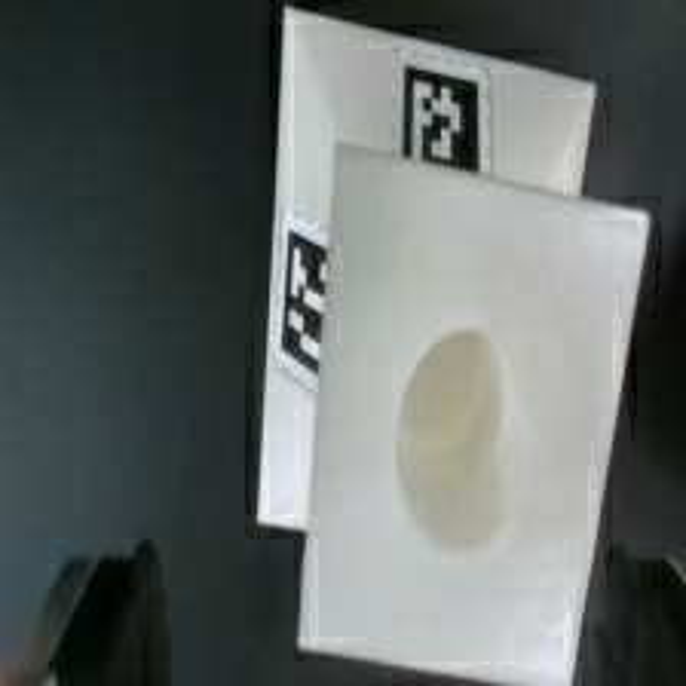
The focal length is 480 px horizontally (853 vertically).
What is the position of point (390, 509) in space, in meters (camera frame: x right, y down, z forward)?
(0.008, 0.019, 0.093)

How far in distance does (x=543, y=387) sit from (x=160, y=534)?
126 millimetres

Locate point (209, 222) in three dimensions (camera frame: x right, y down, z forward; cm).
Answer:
(-4.2, -2.0, 14.7)

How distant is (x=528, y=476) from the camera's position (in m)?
0.094

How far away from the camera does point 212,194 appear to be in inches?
5.74

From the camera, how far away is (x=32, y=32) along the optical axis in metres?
0.138

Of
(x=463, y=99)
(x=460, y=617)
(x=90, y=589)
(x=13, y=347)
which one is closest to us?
(x=90, y=589)

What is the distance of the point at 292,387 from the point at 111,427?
0.205 ft

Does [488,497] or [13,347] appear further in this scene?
[13,347]

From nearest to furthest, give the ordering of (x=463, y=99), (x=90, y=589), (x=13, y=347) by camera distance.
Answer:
(x=90, y=589) < (x=463, y=99) < (x=13, y=347)

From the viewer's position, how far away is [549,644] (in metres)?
0.098

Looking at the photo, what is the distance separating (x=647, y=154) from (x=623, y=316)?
77 mm

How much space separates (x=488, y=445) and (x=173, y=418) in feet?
0.337

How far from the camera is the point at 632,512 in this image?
16.6 centimetres

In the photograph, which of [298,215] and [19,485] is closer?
[298,215]

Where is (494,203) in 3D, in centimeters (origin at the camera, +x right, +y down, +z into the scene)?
(2.6, -1.3, 8.5)

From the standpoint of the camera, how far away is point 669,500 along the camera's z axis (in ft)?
0.544

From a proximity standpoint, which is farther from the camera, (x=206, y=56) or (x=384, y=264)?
(x=206, y=56)

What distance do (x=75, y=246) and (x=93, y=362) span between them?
0.069 feet

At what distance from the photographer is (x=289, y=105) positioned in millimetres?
131

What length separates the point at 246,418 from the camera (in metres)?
0.157

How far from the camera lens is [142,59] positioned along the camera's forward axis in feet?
0.458
